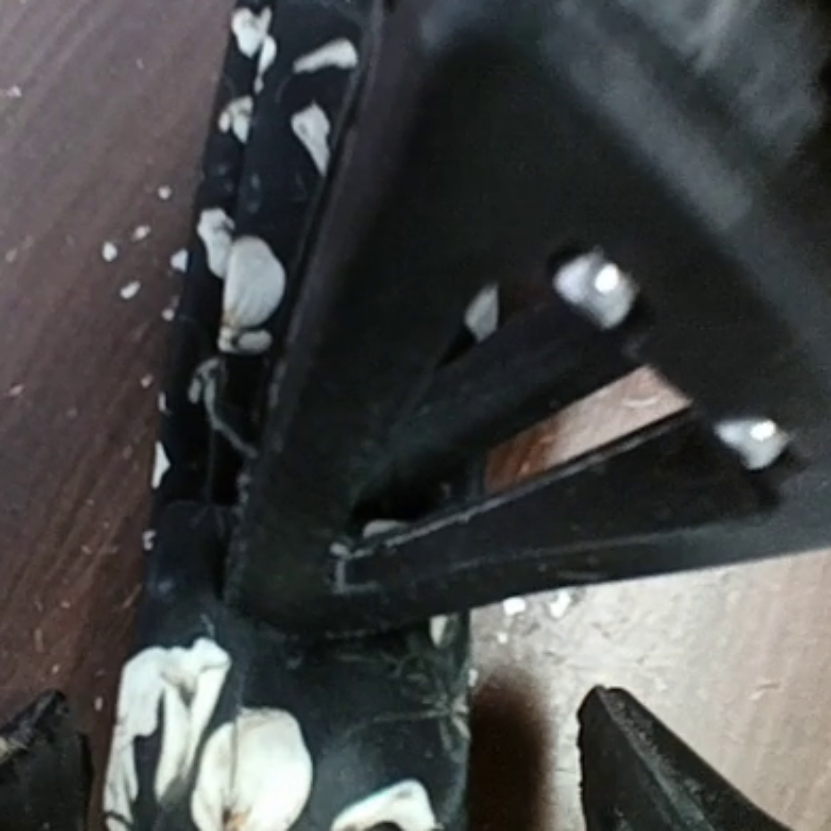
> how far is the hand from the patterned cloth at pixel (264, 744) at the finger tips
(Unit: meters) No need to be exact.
0.02 m
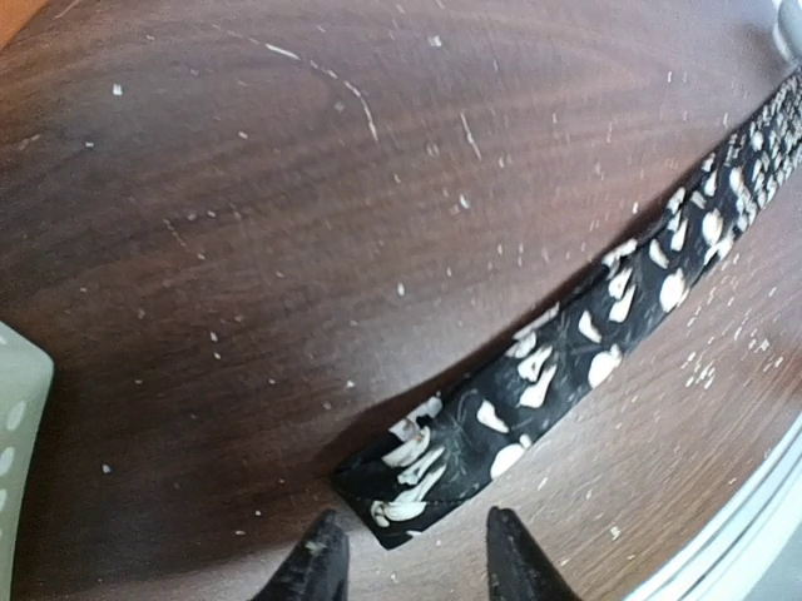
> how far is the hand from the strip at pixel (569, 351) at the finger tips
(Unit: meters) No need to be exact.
0.09 m
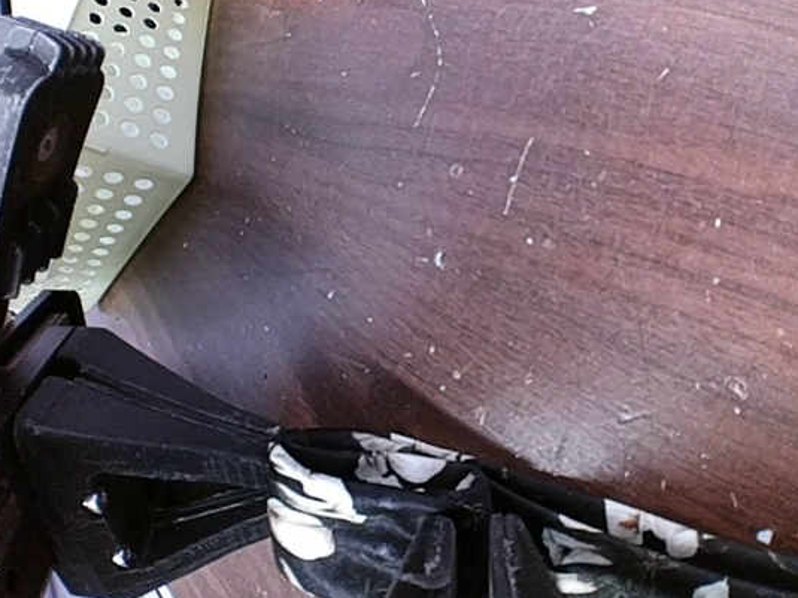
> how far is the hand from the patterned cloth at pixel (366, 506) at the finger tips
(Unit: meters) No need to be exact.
0.02 m
